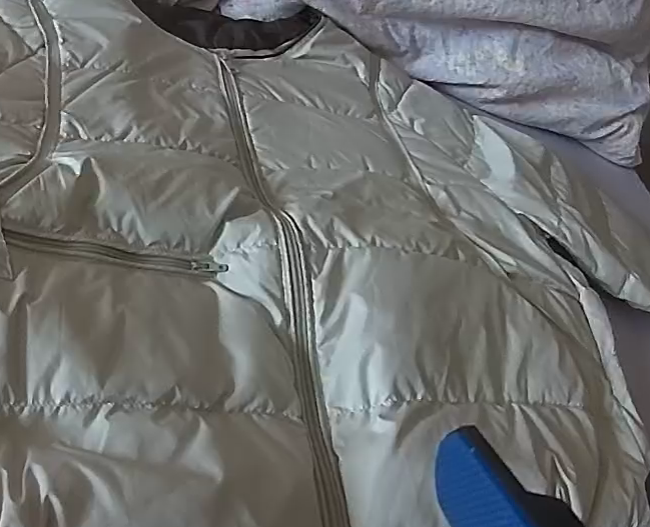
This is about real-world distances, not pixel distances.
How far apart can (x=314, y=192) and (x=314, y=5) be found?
0.280 meters

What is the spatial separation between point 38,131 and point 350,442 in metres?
0.277

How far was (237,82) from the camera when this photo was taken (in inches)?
20.37

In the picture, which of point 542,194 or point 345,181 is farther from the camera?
point 542,194

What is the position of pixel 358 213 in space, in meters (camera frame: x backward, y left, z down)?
(-0.413, -0.023, -0.033)

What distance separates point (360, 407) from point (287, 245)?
0.338ft

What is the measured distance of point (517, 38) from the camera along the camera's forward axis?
676 mm

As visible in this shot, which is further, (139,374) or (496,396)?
(496,396)

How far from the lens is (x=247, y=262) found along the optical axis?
1.146 feet

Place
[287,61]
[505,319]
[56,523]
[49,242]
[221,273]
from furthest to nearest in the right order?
1. [287,61]
2. [505,319]
3. [221,273]
4. [49,242]
5. [56,523]

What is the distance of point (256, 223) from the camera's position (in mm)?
364

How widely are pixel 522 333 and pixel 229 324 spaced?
7.87 inches

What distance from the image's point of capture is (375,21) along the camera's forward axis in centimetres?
63.8

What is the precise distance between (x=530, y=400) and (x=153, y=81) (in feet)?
1.196

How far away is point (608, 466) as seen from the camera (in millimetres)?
372

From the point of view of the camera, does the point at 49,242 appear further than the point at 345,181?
No

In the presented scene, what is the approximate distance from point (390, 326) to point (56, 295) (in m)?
0.177

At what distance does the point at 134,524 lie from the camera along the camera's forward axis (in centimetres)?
21.3

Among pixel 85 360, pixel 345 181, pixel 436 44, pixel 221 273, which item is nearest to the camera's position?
pixel 85 360

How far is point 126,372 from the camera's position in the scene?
10.63 inches

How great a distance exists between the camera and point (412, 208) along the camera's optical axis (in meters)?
0.458

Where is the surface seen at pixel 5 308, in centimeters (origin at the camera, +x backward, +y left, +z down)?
(-25.5, 14.5, 2.1)

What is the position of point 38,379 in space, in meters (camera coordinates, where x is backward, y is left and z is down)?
(-0.249, 0.126, 0.052)
